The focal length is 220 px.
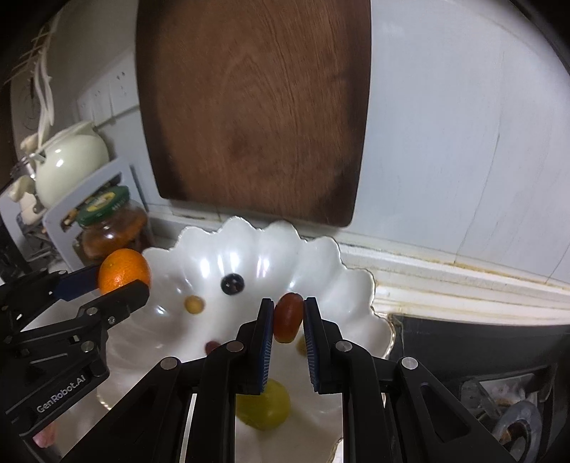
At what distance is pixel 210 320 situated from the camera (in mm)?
238

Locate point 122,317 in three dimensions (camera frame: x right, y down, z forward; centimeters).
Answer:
(-9.6, 4.3, 9.7)

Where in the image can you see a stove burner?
[516, 427]

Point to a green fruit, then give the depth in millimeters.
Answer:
[264,406], 131 millimeters

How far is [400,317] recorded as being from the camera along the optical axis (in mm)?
233

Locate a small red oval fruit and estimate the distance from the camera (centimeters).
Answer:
(286, 317), 11.2 centimeters

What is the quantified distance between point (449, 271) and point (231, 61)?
34.5 centimetres

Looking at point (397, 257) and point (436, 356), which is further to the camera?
point (397, 257)

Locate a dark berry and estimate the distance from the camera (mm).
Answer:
(232, 283), 254 mm

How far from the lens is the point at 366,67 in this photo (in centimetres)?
11.9

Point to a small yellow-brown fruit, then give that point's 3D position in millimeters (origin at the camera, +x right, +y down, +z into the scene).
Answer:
(193,305), at (-111, 71, 234)

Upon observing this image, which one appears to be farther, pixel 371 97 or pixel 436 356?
pixel 436 356

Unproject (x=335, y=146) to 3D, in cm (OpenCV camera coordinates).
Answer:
(4.0, -8.4, 17.0)

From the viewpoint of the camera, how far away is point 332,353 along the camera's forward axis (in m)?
0.07

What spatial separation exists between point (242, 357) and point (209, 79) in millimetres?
226

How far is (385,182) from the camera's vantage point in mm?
209

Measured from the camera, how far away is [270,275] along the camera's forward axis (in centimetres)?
27.1

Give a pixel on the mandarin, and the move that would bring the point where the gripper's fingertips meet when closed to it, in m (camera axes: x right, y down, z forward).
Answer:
(123, 271), offset (-0.111, -0.019, -0.013)

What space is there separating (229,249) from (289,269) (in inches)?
3.19

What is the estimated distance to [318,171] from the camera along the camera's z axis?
0.19 metres

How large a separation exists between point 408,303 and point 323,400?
0.17m

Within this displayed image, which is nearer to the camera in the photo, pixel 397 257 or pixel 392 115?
pixel 392 115

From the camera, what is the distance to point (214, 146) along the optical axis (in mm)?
207
